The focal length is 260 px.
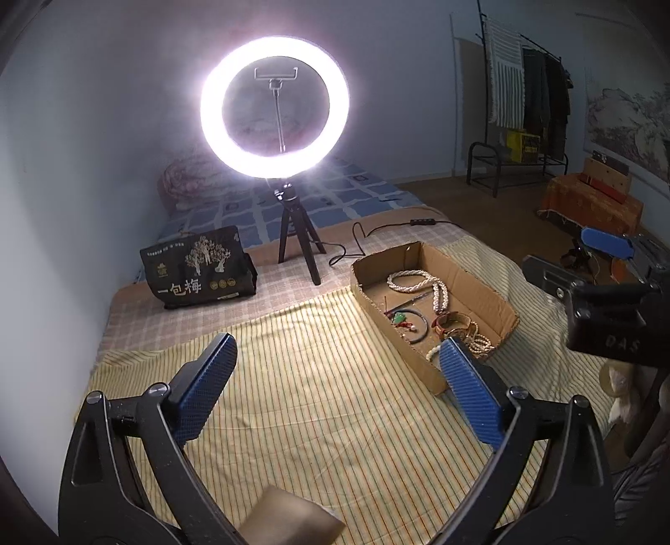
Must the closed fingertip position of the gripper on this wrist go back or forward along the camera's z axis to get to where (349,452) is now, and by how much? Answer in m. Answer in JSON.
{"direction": "forward", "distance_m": 0.119}

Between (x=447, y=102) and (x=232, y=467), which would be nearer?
(x=232, y=467)

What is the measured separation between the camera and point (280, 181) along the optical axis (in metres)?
0.466

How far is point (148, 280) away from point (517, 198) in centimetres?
228.9

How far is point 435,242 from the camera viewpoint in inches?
23.71

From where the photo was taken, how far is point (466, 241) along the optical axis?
1.894 ft

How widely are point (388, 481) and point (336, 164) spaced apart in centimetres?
145.1

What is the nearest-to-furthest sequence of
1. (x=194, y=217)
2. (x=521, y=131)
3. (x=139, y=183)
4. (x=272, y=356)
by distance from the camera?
1. (x=272, y=356)
2. (x=139, y=183)
3. (x=194, y=217)
4. (x=521, y=131)

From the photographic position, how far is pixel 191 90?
3.460ft

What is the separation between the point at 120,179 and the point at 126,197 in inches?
2.89

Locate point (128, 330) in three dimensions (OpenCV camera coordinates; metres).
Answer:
(-0.464, 0.148, 0.429)

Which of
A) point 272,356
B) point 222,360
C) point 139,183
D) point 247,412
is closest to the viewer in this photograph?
point 222,360

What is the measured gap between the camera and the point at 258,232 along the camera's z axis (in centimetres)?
77.6

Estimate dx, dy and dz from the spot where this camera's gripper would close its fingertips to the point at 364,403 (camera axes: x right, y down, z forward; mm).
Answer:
(38, 147, 173)

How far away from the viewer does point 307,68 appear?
34.2 centimetres

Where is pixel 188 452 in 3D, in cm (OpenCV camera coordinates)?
(-20.0, 25.5, 24.0)

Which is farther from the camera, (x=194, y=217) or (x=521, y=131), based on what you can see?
(x=521, y=131)

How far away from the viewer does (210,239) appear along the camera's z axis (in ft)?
1.479

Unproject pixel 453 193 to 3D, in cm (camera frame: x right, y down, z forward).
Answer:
(89.8, -54.4, 178.0)

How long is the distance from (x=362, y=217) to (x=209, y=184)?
2.525ft

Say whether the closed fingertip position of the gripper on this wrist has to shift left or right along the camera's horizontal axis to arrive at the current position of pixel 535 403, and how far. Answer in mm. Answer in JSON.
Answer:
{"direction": "right", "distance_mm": 65}

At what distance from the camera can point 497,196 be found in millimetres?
1694

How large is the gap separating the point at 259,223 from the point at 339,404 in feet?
2.182

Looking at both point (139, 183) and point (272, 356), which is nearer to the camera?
point (272, 356)

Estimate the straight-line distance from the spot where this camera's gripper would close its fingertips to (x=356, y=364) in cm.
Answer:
25.2

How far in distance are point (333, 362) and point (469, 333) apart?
215 millimetres

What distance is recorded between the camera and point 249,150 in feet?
1.298
